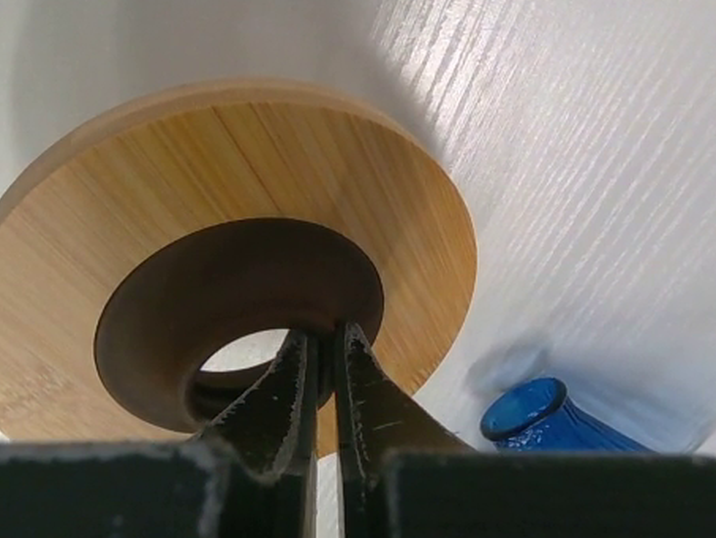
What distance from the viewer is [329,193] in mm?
123

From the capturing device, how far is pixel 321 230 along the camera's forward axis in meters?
0.127

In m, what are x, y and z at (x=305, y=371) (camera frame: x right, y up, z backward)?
(-0.009, -0.018, -0.109)

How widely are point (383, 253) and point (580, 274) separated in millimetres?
84

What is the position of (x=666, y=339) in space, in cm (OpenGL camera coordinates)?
(10.2, -2.3, -20.9)

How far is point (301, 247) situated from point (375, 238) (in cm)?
1.7

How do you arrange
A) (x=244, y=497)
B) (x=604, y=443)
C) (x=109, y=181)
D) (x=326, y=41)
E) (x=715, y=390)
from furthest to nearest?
(x=715, y=390) > (x=604, y=443) > (x=326, y=41) > (x=109, y=181) > (x=244, y=497)

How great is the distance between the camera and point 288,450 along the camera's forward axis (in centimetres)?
7.4

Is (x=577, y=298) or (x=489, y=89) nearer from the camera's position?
(x=489, y=89)

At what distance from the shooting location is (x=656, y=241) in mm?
188

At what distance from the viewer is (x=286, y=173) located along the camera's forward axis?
0.116 m

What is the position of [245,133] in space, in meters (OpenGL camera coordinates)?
(-0.020, 0.024, -0.109)

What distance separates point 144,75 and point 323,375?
96 millimetres

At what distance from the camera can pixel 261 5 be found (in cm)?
14.7

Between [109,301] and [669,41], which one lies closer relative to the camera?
[109,301]

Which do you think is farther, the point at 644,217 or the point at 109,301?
the point at 644,217

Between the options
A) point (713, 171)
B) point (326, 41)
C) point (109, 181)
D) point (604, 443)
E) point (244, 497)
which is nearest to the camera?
point (244, 497)

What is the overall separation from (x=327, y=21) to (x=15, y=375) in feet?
0.352

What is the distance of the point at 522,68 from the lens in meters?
0.158

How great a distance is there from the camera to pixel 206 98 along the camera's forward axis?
0.106m

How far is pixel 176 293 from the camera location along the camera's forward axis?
0.123 meters

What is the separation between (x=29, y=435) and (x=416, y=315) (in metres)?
0.095

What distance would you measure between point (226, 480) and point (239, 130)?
0.274 feet
